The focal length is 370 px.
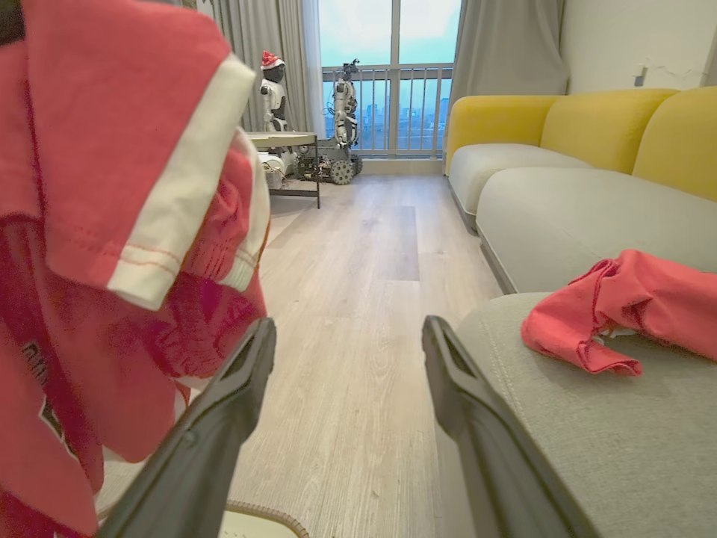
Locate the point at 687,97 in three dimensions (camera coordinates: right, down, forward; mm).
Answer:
(1166, -608, 1328)

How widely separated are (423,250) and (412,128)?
2.49 metres

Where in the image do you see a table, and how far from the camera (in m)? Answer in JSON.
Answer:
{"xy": [283, 142], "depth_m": 2.192}

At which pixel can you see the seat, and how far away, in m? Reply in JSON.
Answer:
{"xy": [653, 418], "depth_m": 0.320}

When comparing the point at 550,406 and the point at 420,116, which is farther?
the point at 420,116

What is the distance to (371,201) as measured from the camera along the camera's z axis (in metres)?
2.69

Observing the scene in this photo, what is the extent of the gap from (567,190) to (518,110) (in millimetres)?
1763

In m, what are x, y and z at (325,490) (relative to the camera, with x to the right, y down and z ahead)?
(-0.058, 0.388, 0.651)

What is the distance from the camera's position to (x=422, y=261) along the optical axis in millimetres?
1629

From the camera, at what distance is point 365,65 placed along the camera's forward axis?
3.67 meters

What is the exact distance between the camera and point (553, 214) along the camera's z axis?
98.5cm

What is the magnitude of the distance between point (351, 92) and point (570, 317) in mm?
3301

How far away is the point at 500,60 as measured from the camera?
10.402 feet

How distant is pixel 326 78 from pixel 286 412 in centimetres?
367.5

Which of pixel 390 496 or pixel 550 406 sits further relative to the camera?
pixel 390 496

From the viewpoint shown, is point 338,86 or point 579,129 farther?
point 338,86

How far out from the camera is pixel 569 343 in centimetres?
37.2

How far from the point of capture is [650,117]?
153.9cm

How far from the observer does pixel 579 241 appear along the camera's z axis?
2.660 ft
